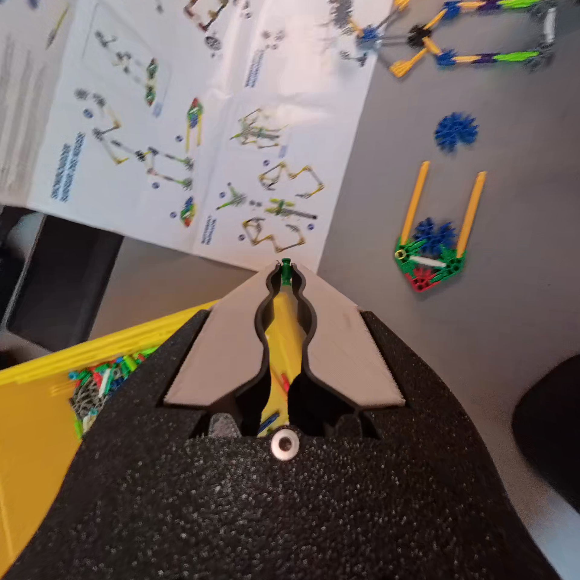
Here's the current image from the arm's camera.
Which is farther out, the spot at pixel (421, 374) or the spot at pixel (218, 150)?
The spot at pixel (218, 150) is more distant.
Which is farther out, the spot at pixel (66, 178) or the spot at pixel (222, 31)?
The spot at pixel (222, 31) is more distant.
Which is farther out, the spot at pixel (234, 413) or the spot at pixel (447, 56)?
The spot at pixel (447, 56) is more distant.
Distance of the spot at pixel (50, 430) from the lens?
I'd say 0.258 meters.
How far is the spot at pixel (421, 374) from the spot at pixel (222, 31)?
That's roughly 0.396 meters.
